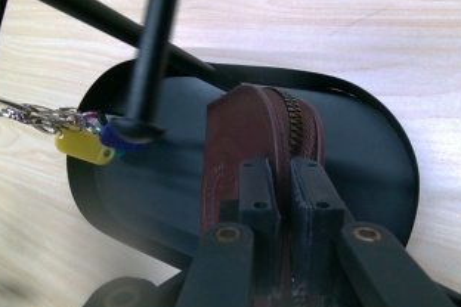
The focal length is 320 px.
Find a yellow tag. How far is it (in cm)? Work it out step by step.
Pixel: (79, 143)
Endpoints: (56, 135), (113, 156)
Size in pixels = sqrt((113 - 56)^2 + (156 - 135)^2) = 61 px
Physical size ≈ 4.5 cm
Depth = focal length * physical size / size in pixels = 320 * 4.5 / 61 = 23.6 cm
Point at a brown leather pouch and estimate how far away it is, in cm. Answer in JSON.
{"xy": [287, 135], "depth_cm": 12.1}
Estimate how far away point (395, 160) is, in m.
0.20
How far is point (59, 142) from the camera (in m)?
0.23
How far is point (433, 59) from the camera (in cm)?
19.9
